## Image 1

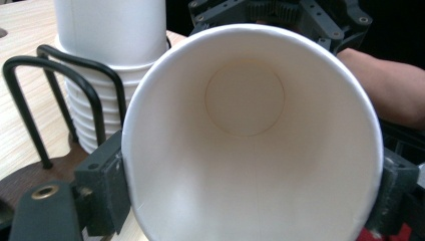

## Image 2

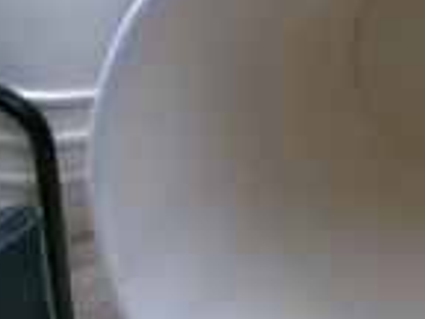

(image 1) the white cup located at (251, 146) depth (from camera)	155 millimeters
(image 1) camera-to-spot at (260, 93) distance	160 millimeters
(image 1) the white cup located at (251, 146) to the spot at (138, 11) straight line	122 millimeters
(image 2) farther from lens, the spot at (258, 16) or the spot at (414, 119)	the spot at (414, 119)
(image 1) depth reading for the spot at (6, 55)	332 millimeters
